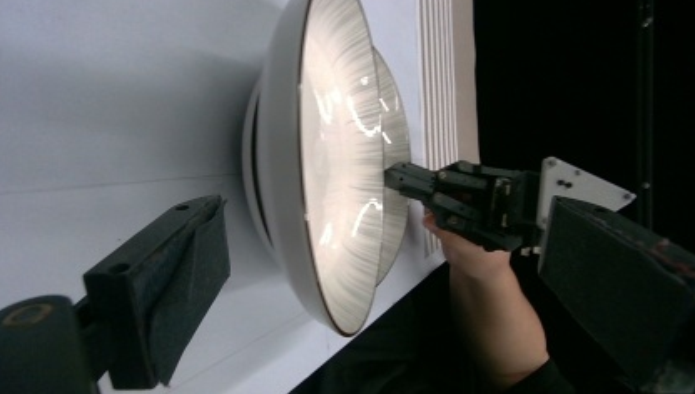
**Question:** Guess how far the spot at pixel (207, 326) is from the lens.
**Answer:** 19.3 cm

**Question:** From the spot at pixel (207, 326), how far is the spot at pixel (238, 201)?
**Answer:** 7.0 cm

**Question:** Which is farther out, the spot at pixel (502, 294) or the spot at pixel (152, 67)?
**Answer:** the spot at pixel (502, 294)

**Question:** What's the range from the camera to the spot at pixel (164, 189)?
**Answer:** 17.4 cm

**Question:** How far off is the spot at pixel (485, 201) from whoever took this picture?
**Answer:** 30.9 cm

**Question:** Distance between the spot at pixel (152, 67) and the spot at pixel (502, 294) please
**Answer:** 40.3 cm

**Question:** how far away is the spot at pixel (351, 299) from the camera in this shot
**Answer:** 21.9 cm

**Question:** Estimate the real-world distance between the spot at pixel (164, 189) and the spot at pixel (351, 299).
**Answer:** 12.1 cm

